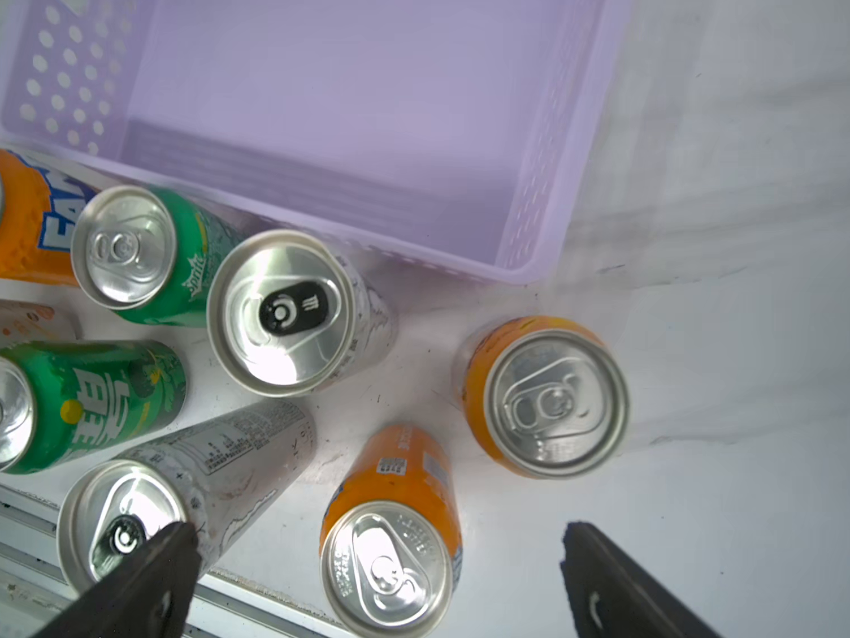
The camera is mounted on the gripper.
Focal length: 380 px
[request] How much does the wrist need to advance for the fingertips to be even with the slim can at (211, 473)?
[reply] 4.9 centimetres
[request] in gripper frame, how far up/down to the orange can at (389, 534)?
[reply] 4.8 centimetres down
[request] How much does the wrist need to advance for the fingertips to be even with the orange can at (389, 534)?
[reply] 3.8 centimetres
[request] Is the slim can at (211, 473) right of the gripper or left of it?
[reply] Left
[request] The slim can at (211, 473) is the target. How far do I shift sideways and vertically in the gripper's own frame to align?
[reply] 6.9 centimetres left / 3.0 centimetres down
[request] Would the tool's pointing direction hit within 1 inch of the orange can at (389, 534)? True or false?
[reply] False
